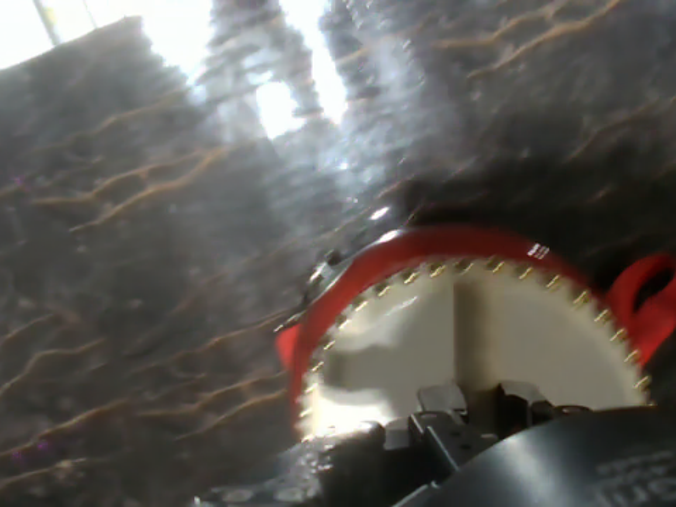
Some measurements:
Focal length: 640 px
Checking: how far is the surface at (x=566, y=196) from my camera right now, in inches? 15.1 in from the camera.
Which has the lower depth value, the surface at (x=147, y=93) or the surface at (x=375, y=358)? It's the surface at (x=375, y=358).
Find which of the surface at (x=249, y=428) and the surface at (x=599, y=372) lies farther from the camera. It's the surface at (x=249, y=428).
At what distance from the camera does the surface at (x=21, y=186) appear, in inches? I'd estimate 15.5 in.
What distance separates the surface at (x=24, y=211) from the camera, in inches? Looks like 15.6 in.
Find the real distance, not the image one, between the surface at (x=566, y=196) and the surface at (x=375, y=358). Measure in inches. About 6.9 in, straight-line.
